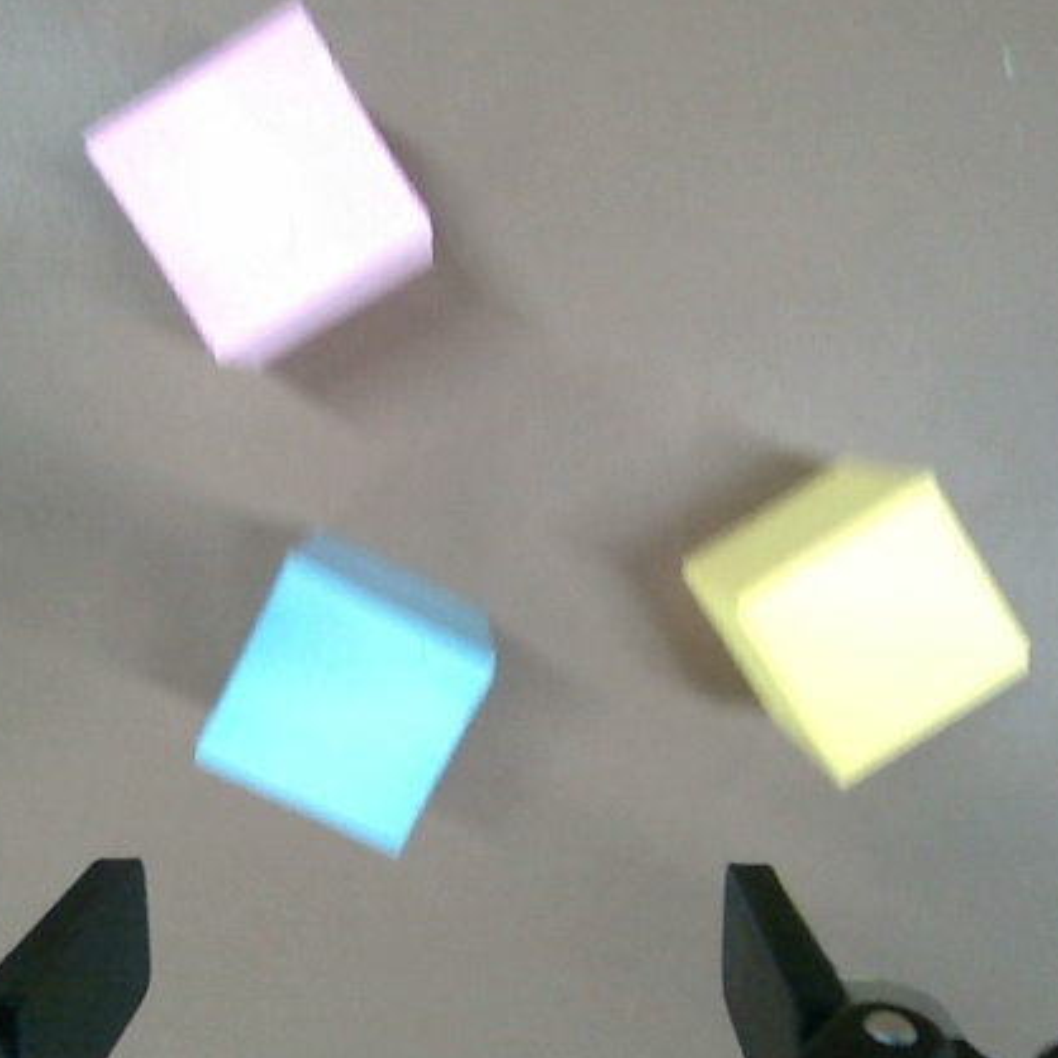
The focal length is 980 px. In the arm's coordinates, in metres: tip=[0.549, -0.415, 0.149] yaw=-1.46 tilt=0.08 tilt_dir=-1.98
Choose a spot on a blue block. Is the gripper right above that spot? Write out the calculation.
Blue block: pixel (363, 677)
Going straight down, the gripper lands at: (433, 740)
Gap right in the image: about -0.017 m
Gap up in the image: about 0.018 m
Image right, in the arm's axes = (cos(yaw), sin(yaw)) = (cos(-1.46), sin(-1.46)) = (0.111, -0.994)
Image up, in the arm's axes = (-sin(yaw), cos(yaw)) = (0.994, 0.111)
Move = gap right * image right + gap up * image up = -0.017 * (0.111, -0.994) + 0.018 * (0.994, 0.111) = (0.016, 0.019) m
New position = tip + move = (0.549, -0.415) + (0.016, 0.019) = (0.565, -0.396) m
Distance to move = sqrt(0.016^2 + 0.019^2) = 0.025 m
Lined up (within 0.02 m)? 0.025 >= 0.02, so no
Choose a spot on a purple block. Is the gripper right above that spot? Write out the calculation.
Purple block: pixel (261, 188)
Going straight down, the gripper lands at: (433, 740)
Gap right in the image: about -0.038 m
Gap up in the image: about 0.140 m
Image right, in the arm's axes = (cos(yaw), sin(yaw)) = (cos(-1.46), sin(-1.46)) = (0.111, -0.994)
Image up, in the arm's axes = (-sin(yaw), cos(yaw)) = (0.994, 0.111)
Move = gap right * image right + gap up * image up = -0.038 * (0.111, -0.994) + 0.140 * (0.994, 0.111) = (0.135, 0.053) m
New position = tip + move = (0.549, -0.415) + (0.135, 0.053) = (0.684, -0.362) m
Distance to move = sqrt(0.135^2 + 0.053^2) = 0.145 m
Lined up (within 0.02 m)? 0.145 >= 0.02, so no
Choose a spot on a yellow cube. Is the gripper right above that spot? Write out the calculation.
Yellow cube: pixel (851, 598)
Going straight down, the gripper lands at: (433, 740)
Gap right in the image: about 0.111 m
Gap up in the image: about 0.035 m
Image right, in the arm's axes = (cos(yaw), sin(yaw)) = (cos(-1.46), sin(-1.46)) = (0.111, -0.994)
Image up, in the arm's axes = (-sin(yaw), cos(yaw)) = (0.994, 0.111)
Move = gap right * image right + gap up * image up = 0.111 * (0.111, -0.994) + 0.035 * (0.994, 0.111) = (0.047, -0.106) m
New position = tip + move = (0.549, -0.415) + (0.047, -0.106) = (0.596, -0.521) m
Distance to move = sqrt(0.047^2 + (-0.106)^2) = 0.116 m
Lined up (within 0.02 m)? 0.116 >= 0.02, so no
